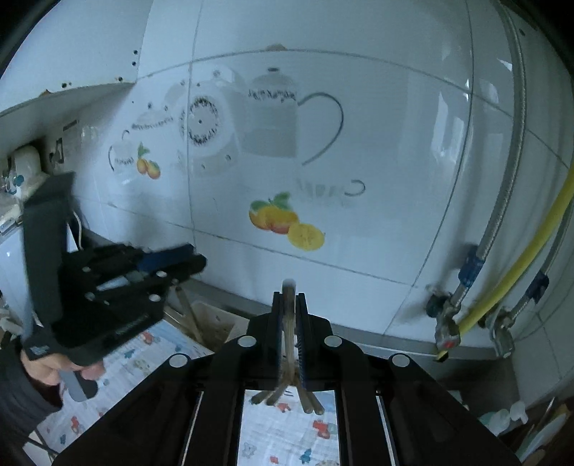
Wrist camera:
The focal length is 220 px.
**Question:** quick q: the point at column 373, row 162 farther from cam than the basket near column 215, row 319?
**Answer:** No.

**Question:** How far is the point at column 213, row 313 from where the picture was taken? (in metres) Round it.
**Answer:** Close to 0.30 m.

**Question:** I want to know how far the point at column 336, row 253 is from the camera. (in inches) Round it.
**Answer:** Close to 11 in.

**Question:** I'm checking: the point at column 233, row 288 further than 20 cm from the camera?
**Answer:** Yes.

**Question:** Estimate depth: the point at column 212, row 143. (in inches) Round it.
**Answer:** 10 in from the camera.

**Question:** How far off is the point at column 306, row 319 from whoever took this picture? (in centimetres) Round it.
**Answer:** Roughly 10 cm from the viewpoint.

